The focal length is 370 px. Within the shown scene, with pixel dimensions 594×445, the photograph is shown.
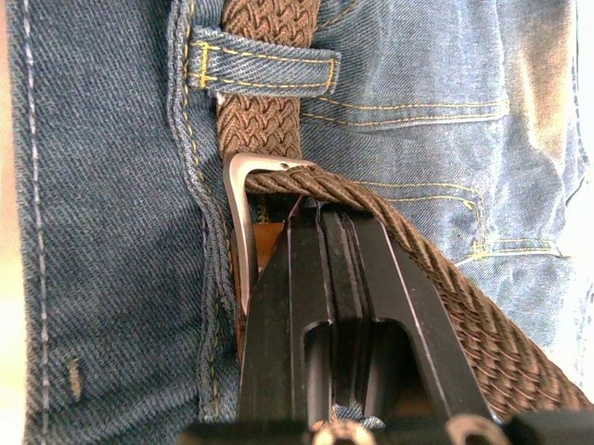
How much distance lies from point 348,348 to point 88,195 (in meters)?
0.062

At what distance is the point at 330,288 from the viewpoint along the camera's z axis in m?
0.065

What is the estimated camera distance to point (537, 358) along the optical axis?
3.06 inches

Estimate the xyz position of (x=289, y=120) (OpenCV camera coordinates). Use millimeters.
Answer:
(-2, -30, 109)

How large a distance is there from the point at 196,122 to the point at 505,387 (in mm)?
95

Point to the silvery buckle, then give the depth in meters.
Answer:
[239,199], 0.091 meters

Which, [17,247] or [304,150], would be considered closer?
[17,247]

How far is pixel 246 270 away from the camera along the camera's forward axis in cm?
8.8

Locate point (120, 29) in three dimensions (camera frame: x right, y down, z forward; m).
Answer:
(-0.040, -0.044, 0.082)

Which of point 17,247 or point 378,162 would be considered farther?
point 378,162

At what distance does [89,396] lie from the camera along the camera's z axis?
0.076 m

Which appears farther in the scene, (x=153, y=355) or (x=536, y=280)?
(x=536, y=280)

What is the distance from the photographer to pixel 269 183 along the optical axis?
0.301ft

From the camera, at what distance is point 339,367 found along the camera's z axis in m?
0.064

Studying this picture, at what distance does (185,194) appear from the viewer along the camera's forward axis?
8.9 cm

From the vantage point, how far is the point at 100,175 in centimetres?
8.0

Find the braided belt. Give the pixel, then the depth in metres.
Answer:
(270, 120), 0.104 metres

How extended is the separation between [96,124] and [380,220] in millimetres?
67

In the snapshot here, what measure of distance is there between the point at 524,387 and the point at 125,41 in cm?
11.7
